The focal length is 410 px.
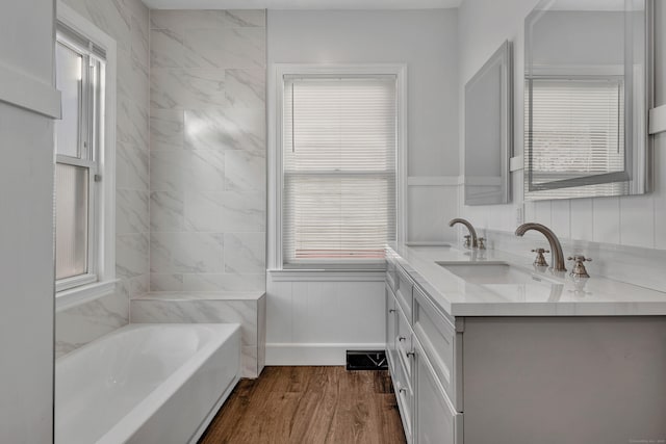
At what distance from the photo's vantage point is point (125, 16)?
2689 millimetres

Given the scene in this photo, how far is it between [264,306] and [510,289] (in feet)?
7.12

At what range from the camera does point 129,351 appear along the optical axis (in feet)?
8.13

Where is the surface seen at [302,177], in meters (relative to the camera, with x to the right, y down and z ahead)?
(-0.23, -0.33, 3.04)

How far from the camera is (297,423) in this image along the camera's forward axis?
2.17 meters

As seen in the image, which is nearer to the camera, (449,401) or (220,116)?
(449,401)

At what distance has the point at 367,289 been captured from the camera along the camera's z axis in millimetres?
3014

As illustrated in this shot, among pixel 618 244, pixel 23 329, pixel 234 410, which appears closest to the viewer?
pixel 23 329

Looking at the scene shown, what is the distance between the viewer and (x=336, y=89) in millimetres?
3008

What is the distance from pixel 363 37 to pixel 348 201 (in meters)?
1.19

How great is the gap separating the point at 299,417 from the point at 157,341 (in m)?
1.04

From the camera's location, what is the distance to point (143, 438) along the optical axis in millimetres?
1440

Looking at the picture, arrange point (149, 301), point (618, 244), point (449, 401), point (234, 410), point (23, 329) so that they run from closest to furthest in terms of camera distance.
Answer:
point (23, 329) → point (449, 401) → point (618, 244) → point (234, 410) → point (149, 301)

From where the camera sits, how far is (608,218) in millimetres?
1317

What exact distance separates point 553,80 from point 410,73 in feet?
4.98

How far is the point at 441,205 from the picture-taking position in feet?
9.84

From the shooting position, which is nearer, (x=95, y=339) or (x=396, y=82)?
(x=95, y=339)

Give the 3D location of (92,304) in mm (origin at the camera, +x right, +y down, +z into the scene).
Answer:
(-1408, 481, 2395)

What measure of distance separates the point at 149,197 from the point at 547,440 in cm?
286

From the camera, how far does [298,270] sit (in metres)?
2.98

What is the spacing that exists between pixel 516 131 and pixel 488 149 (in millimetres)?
289

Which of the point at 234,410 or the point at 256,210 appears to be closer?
the point at 234,410

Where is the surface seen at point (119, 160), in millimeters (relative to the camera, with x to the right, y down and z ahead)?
(-1377, -395, 2637)
